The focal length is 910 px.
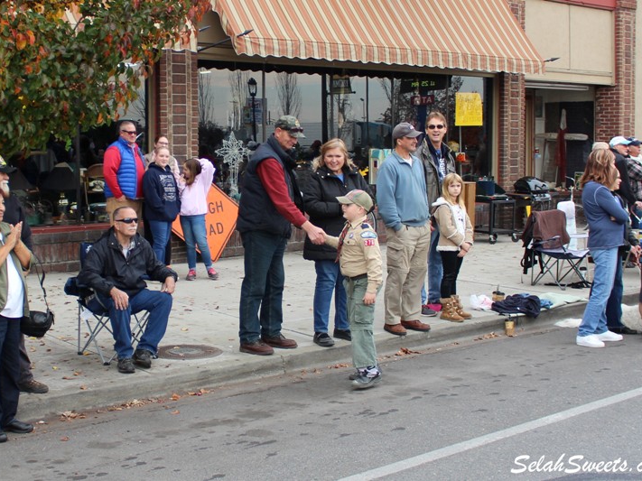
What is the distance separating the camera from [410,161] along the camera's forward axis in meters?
8.79

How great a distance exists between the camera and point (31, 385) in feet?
21.4

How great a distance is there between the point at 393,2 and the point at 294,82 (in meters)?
2.10

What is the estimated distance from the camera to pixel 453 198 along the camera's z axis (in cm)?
952

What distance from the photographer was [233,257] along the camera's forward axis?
1406cm

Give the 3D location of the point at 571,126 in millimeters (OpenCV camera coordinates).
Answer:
(5656, -2573, 20619)

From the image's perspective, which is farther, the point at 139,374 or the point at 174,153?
the point at 174,153

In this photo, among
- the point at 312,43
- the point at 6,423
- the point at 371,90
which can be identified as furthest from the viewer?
the point at 371,90

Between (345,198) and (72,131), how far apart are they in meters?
2.24

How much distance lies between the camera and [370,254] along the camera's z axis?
23.2 ft

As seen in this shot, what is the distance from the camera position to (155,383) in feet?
22.8

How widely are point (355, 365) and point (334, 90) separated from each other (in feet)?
29.0

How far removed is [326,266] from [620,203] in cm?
300

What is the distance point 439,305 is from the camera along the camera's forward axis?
9782mm

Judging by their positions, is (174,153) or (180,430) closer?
(180,430)

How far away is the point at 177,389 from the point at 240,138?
24.7ft

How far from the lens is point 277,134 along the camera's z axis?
7.75 meters

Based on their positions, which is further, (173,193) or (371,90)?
(371,90)

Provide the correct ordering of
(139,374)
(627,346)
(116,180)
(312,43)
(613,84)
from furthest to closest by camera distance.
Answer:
1. (613,84)
2. (312,43)
3. (116,180)
4. (627,346)
5. (139,374)

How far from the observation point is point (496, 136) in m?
17.7

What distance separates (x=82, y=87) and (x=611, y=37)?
50.5 ft

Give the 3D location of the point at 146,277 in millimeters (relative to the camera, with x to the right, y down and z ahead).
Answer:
(-1459, 310, 7588)

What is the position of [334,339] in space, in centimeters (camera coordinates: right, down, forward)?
(13, 93, 846)
